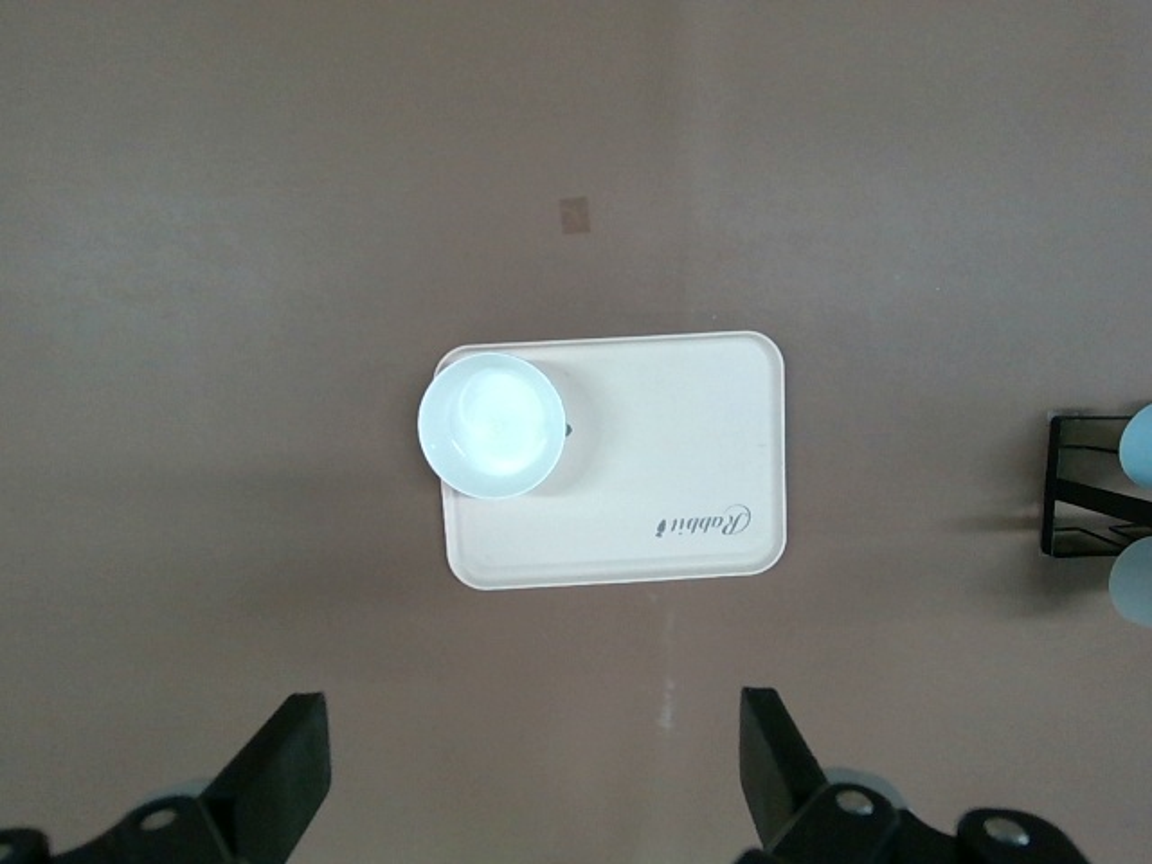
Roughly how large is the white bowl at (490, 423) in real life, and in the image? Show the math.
True size ≈ 12.0 cm
Edge pixels: (418, 425), (566, 425)
Size in pixels = 566 - 418 = 148 px
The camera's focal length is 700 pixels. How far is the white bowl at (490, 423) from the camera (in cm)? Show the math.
Distance from the camera = focal length * true size / size in pixels = 700 * 12.0 / 148 = 56.8 cm
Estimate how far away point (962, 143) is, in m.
0.595
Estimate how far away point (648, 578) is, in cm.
64.0
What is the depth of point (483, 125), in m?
0.586
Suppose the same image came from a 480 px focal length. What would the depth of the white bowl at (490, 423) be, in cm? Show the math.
Distance from the camera = focal length * true size / size in pixels = 480 * 12.0 / 148 = 38.9 cm
